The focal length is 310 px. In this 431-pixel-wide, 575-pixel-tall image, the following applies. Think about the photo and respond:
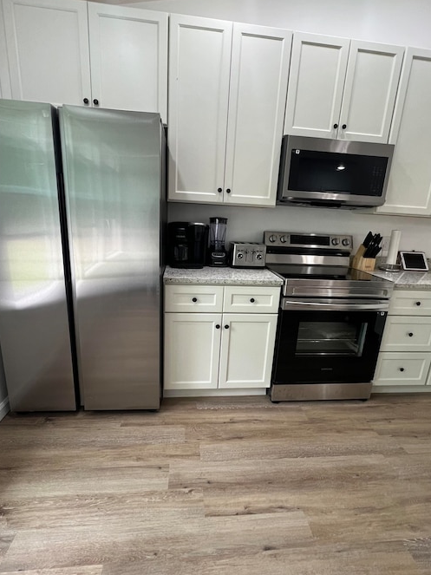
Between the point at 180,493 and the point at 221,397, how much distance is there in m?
0.86

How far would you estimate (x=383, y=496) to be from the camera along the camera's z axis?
158 centimetres

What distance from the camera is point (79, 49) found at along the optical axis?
6.25 ft

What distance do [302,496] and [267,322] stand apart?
102cm

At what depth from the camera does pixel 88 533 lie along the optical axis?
4.35ft

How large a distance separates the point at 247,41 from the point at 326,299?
5.76 feet

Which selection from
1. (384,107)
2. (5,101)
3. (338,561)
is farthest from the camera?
(384,107)

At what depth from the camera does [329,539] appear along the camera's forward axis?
135 centimetres

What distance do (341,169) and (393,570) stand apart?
2.22 meters

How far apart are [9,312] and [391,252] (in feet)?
9.47

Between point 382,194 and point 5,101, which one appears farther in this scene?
point 382,194

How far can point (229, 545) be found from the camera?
1.31 metres

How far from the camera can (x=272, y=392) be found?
2279mm

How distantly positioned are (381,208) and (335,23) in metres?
1.40

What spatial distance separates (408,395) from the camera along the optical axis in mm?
2535

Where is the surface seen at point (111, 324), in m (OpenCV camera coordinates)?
(-0.64, 0.23, 1.92)

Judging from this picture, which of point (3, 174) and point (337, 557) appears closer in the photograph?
point (337, 557)

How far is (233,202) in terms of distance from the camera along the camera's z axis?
2.26 metres

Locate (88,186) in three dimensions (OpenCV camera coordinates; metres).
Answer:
(-0.69, -0.55, 1.71)

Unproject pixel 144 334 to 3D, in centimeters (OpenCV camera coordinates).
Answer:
(-45, 30, 196)

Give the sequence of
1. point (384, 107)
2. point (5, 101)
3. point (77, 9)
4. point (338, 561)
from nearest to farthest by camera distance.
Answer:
point (338, 561) → point (5, 101) → point (77, 9) → point (384, 107)

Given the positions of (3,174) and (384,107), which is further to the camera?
(384,107)

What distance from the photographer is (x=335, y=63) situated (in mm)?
2119
